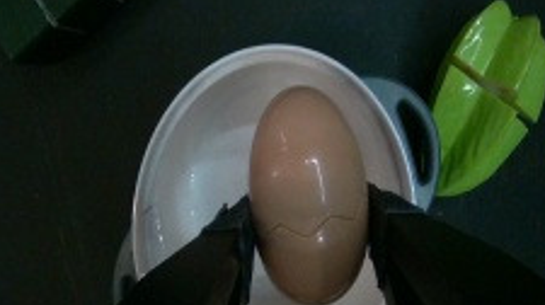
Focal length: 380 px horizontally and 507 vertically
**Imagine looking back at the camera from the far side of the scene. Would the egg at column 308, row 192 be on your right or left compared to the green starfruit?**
Right.

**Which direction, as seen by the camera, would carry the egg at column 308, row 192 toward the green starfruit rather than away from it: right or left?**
Right.

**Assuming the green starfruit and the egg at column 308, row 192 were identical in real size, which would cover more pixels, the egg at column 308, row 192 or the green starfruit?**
The egg.

